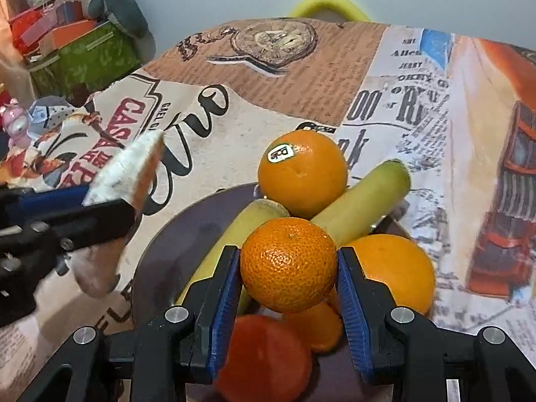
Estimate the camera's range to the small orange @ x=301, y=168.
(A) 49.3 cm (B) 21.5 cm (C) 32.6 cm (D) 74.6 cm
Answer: B
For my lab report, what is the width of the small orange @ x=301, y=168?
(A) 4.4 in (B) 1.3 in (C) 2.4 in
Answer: C
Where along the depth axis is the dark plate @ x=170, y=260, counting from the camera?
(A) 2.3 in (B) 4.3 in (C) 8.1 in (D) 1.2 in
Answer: C
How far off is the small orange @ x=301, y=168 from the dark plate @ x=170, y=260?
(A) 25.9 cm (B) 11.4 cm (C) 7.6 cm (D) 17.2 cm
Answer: B
